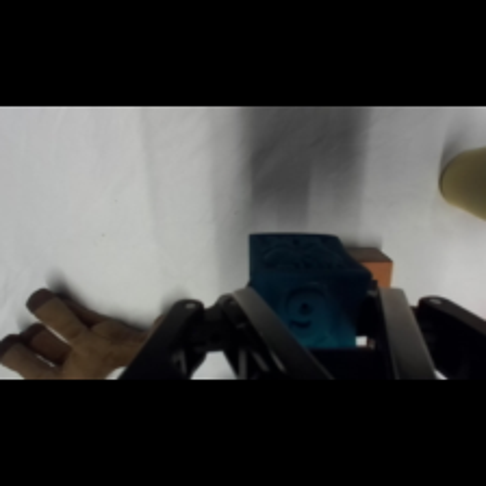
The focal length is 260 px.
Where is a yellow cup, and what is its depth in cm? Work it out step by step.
Location: (463, 183)
Edge pixels: (463, 152), (463, 207)
Size in the image = 207 − 152 = 55 px
Actual size ≈ 5.3 cm
Depth = focal length × actual size / size in the image = 260 × 5.3 / 55 = 25.1 cm
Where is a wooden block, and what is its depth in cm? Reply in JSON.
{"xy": [378, 263], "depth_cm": 25.6}
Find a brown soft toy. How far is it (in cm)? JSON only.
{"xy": [92, 346], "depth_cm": 29.4}
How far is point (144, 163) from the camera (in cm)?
28.0
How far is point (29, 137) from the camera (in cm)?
28.0
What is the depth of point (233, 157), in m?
0.27
